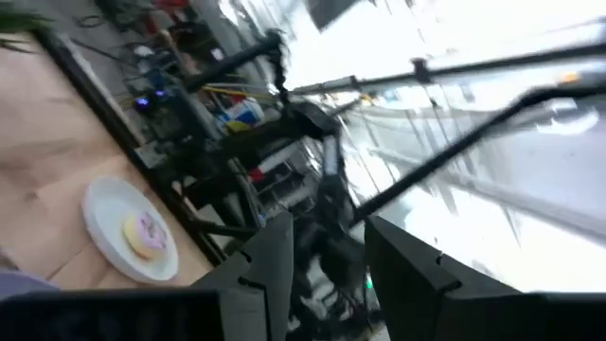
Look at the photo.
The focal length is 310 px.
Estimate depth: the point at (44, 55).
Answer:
17 inches
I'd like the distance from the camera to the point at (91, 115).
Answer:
18 inches
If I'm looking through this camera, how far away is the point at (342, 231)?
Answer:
19 inches
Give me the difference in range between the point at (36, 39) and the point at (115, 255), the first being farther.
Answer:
4 inches
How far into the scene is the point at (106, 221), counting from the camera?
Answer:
15 inches
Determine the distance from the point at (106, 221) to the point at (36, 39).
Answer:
12 inches
